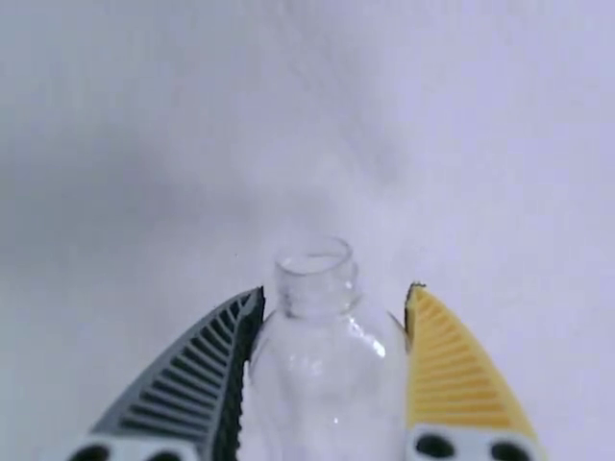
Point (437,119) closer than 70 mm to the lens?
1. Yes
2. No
2
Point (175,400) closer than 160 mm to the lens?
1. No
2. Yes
2
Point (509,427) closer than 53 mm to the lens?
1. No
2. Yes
1
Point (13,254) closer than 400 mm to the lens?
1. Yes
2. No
1
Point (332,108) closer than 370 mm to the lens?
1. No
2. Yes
2
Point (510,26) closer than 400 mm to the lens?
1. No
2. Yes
2
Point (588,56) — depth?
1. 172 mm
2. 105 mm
1
